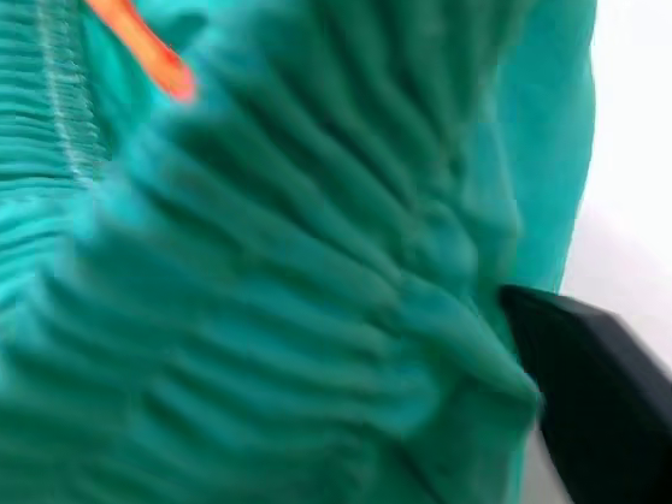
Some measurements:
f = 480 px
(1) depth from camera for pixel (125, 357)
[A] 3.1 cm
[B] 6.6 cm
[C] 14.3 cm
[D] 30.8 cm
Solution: [B]
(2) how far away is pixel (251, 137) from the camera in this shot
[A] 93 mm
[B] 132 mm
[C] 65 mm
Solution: [C]
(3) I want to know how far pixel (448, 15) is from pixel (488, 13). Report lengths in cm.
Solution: 0.8 cm.
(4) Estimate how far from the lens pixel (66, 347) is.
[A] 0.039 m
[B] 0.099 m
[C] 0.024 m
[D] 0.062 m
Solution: [D]
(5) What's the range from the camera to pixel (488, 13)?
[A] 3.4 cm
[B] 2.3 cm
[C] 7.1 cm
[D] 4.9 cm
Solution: [C]
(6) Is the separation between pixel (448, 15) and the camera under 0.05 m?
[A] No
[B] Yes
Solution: [A]
